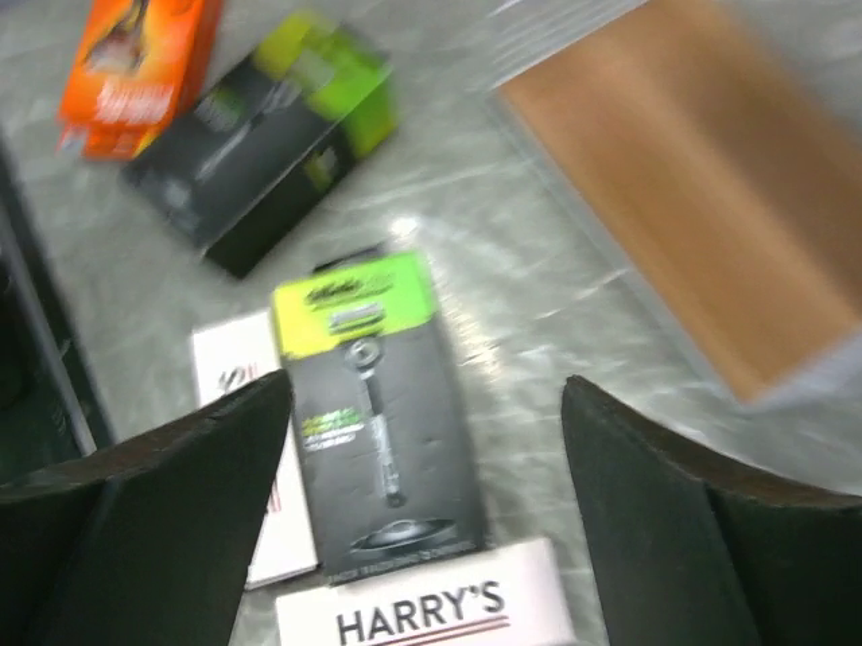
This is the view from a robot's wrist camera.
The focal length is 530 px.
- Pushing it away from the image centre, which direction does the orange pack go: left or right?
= left
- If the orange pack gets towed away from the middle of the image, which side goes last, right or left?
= right
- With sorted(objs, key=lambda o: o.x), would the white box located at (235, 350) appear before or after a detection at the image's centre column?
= before
